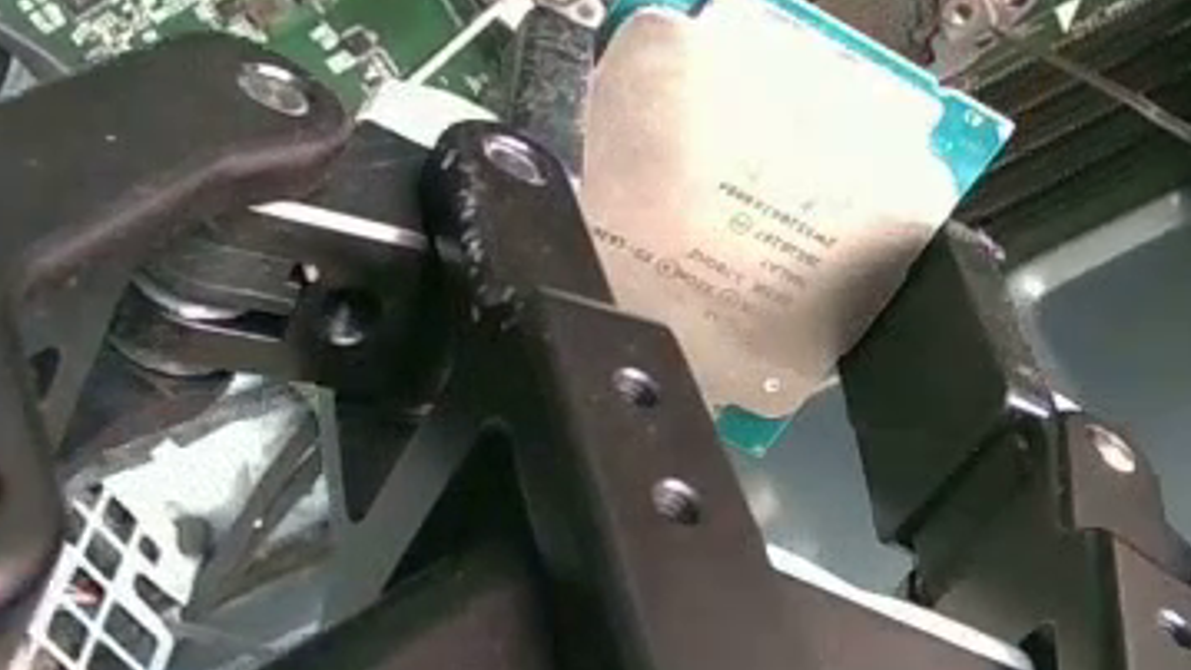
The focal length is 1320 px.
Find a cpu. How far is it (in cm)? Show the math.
Position in the image: (791, 187)
Edge pixels: (580, 105), (889, 293)
Apparent span = sqrt((889 - 580)^2 + (293 - 105)^2) = 362 px
Physical span ≈ 4.0 cm
Distance from the camera = focal length * physical span / apparent span = 1320 * 4.0 / 362 = 14.6 cm
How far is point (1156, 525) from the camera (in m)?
0.113
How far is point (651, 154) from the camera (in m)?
0.140
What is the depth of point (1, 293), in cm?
7.3
